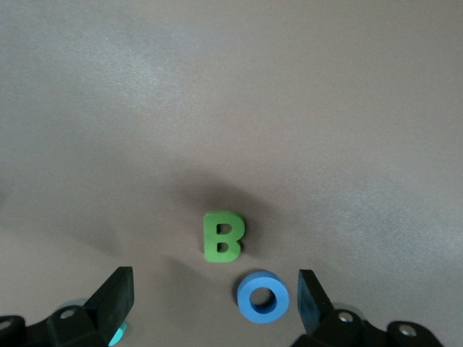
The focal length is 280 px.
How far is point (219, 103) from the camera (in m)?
0.168
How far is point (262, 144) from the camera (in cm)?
17.1
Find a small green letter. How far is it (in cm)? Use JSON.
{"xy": [222, 247], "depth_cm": 17.9}
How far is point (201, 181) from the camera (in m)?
0.175
